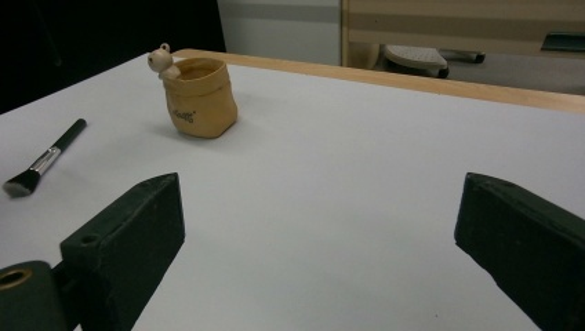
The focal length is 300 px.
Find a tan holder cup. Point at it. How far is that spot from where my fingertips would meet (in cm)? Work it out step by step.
Where the fingertips would meet: pixel (315, 182), depth ~ 11.2 cm
Tan holder cup: pixel (202, 106), depth ~ 33.9 cm
Forward = object depth - fingertip depth = 33.9 - 11.2 = 22.7 cm
Right of the fingertips ~ -11.0 cm
Down from the fingertips ~ -7.2 cm
Straight-line distance = sqrt(forward**2 + right**2 + down**2) = sqrt(22.7**2 + (-11.0)**2 + (-7.2)**2) = 26.2 cm
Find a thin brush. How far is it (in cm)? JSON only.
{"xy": [18, 186], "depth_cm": 31.0}
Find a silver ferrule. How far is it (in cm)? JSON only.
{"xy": [43, 162], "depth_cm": 34.5}
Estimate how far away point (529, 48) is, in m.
1.164
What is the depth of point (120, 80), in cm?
55.4
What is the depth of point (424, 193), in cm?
26.5
